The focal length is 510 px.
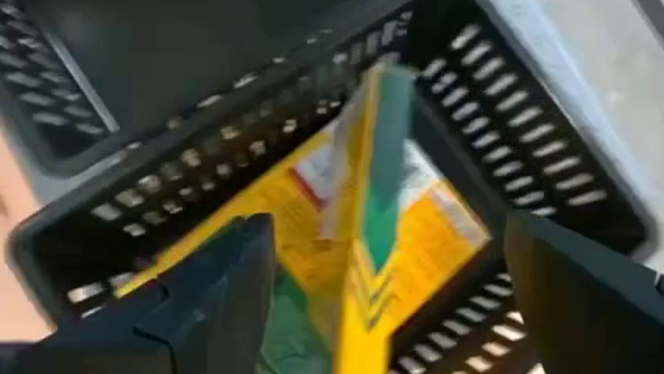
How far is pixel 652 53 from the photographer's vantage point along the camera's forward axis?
1429 mm

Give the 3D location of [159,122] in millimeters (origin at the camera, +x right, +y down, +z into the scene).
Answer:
(-47, -18, 140)

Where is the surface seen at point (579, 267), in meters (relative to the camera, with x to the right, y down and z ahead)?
(0.039, 0.013, 0.080)

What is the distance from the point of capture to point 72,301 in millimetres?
141

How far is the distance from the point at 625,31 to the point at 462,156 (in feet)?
5.013

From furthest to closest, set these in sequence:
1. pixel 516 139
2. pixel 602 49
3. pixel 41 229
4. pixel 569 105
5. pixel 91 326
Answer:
pixel 602 49 > pixel 516 139 > pixel 569 105 > pixel 41 229 > pixel 91 326

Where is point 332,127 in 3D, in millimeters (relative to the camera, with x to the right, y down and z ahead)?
(0, -22, 184)

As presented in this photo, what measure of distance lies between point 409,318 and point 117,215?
10.4 centimetres

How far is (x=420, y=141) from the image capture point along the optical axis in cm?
20.5

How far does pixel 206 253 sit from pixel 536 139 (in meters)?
0.134

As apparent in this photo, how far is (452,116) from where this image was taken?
204mm

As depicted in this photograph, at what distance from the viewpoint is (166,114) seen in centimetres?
14.1

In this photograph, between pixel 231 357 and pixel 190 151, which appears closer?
pixel 231 357

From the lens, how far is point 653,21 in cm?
144.5

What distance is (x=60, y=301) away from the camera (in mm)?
137

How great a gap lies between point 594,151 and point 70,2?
0.637 ft

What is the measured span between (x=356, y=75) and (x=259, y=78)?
0.042 metres

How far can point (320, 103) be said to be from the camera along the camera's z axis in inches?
6.86

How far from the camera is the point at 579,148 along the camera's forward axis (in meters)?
0.165

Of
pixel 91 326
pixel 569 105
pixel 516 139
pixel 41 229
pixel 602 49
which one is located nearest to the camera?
pixel 91 326

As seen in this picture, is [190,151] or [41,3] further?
[41,3]

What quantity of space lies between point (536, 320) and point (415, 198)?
9.9 cm

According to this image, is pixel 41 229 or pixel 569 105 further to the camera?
pixel 569 105
